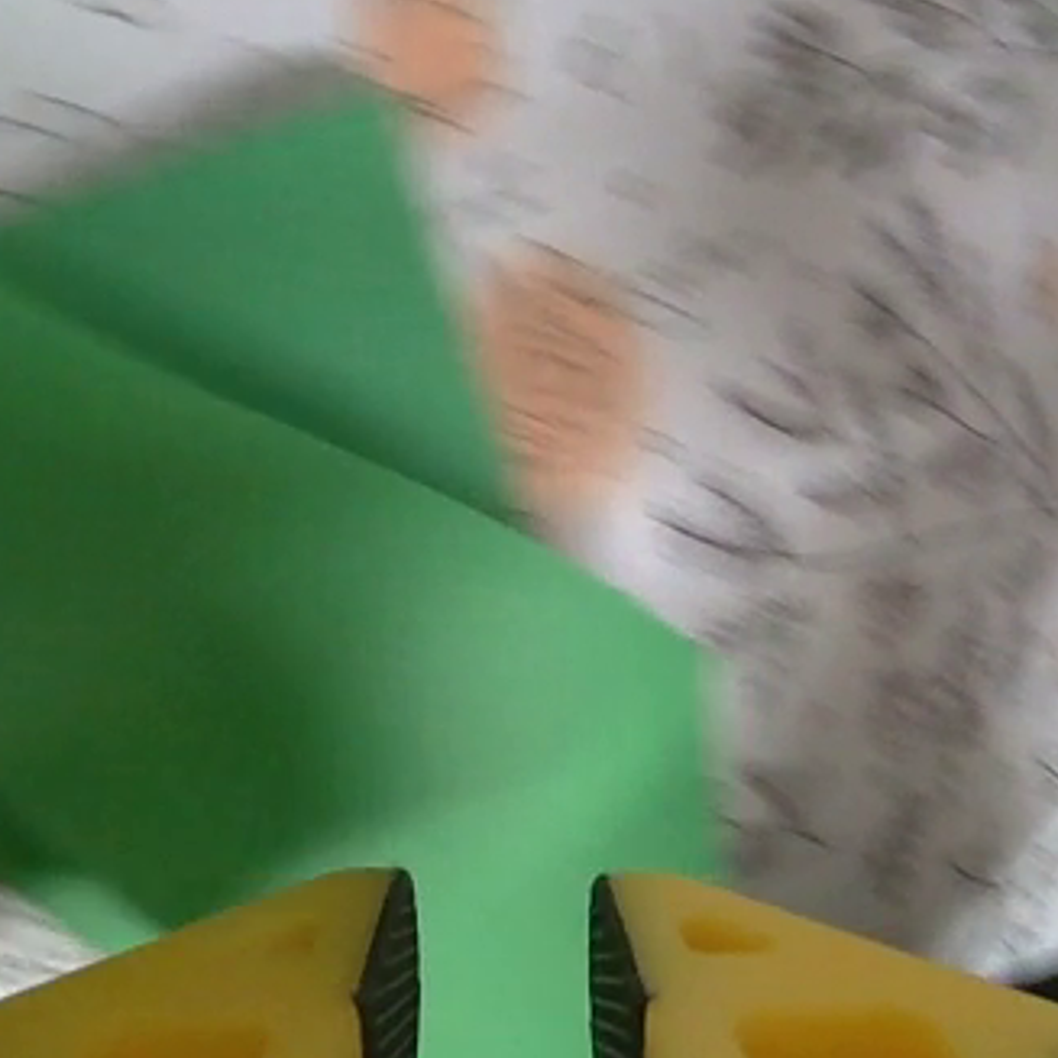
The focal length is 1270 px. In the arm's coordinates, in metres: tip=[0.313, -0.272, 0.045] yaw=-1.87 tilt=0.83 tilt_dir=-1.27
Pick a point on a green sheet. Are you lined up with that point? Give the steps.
Green sheet: pixel (169, 651)
Going straight down, the gripper lands at: (294, 842)
Gap right in the image ≈ -0.012 m
Gap up in the image ≈ 0.019 m
Image right, in the arm's axes = (cos(yaw), sin(yaw)) = (cos(-1.87), sin(-1.87)) = (-0.295, -0.956)
Image up, in the arm's axes = (-sin(yaw), cos(yaw)) = (0.956, -0.295)
Move = gap right · image right + gap up · image up = -0.012 · (-0.295, -0.956) + 0.019 · (0.956, -0.295) = (0.022, 0.006) m
Goal = tip + move = (0.313, -0.272) + (0.022, 0.006) = (0.335, -0.266) m
Distance to move = √(0.022² + 0.006²) = 0.023 m
Lined up (within 0.02 m)? 0.023 ≥ 0.02, so no
